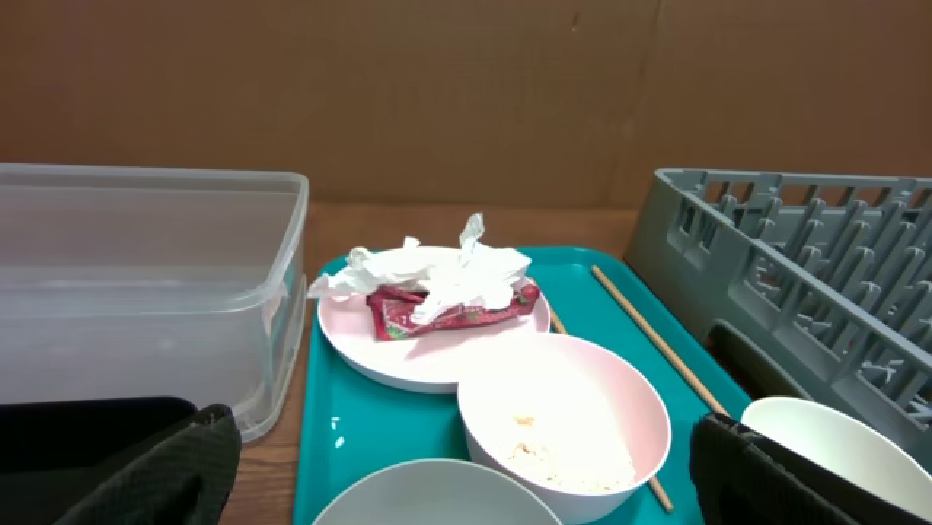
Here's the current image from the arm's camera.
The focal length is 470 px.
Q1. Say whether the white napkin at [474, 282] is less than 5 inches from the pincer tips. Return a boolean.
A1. false

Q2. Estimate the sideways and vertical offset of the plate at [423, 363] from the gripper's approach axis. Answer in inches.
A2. 1.3 inches to the left; 5.8 inches down

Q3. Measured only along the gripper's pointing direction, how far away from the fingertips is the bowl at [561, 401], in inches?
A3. 6.9 inches

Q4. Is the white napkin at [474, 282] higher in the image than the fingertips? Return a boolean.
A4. true

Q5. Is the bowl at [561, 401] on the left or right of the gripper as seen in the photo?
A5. right

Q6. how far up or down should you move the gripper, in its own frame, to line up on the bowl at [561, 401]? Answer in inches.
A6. 6.0 inches down

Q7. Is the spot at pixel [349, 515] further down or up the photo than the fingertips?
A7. down

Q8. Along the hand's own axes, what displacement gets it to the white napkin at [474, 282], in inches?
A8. 0.2 inches to the right; 4.1 inches down; 10.2 inches forward

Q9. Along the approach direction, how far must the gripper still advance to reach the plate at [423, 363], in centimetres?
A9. 21.1 centimetres

